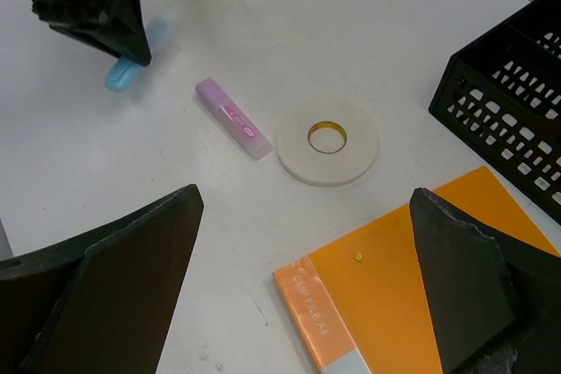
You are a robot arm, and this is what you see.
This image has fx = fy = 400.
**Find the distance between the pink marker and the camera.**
42.9 centimeters

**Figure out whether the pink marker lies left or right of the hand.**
left

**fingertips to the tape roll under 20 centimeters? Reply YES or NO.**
NO

